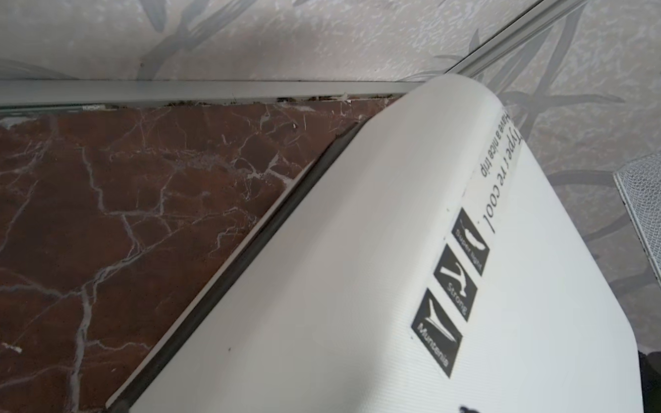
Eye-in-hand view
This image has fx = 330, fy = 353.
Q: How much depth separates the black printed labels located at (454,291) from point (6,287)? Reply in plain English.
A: Seen from the camera, point (6,287) lies further off than the black printed labels located at (454,291) by about 42 mm.
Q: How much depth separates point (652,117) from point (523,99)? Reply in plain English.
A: Seen from the camera, point (523,99) lies further off than point (652,117) by about 101 mm.
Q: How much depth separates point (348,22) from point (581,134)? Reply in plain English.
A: Seen from the camera, point (581,134) lies further off than point (348,22) by about 211 mm.
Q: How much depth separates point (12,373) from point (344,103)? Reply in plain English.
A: Seen from the camera, point (344,103) lies further off than point (12,373) by about 319 mm.
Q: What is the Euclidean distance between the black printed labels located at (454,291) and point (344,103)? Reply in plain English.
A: The distance separating the black printed labels located at (454,291) and point (344,103) is roughly 391 mm.
